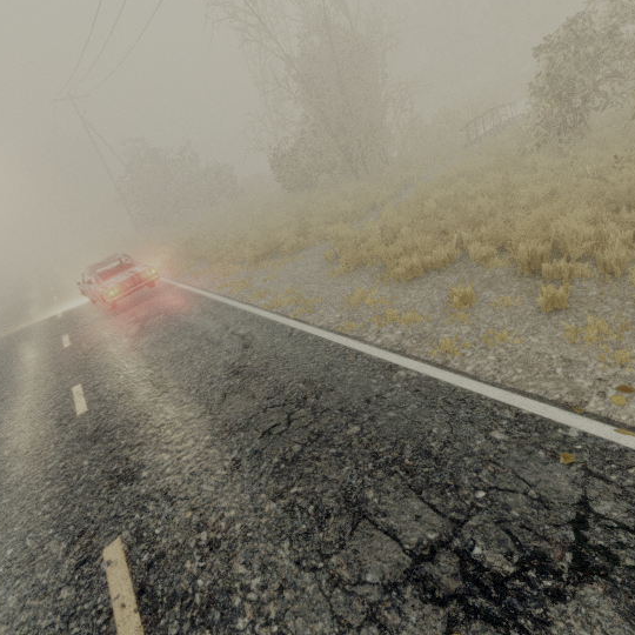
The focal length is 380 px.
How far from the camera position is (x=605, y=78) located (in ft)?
32.4

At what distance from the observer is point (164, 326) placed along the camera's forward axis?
9176 millimetres

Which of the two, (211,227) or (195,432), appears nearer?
(195,432)

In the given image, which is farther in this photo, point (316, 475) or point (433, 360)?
point (433, 360)

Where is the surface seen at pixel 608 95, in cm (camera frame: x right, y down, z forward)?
(806, -612, 1041)

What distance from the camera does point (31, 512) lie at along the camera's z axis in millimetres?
4577

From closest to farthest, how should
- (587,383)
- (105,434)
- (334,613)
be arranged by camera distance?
1. (334,613)
2. (587,383)
3. (105,434)

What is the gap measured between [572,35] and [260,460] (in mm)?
14215

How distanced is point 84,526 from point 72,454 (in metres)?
1.72

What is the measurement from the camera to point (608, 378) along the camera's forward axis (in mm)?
3642

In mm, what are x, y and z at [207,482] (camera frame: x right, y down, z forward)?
(-1155, 1744, 3946)

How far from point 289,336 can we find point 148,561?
3760 millimetres

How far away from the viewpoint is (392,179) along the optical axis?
52.3 ft

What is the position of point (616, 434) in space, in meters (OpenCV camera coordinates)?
(2.40, 0.94, 2.95)

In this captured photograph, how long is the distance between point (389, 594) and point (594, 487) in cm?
164

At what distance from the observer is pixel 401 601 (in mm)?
2391

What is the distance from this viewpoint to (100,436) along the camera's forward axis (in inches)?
218

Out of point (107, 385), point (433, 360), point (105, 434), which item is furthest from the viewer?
point (107, 385)

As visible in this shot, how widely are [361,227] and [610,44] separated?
8.01 meters

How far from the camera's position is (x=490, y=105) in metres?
21.3

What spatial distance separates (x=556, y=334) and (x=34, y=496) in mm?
6809

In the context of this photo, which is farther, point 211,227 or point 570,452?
point 211,227

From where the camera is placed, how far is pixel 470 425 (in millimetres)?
3496
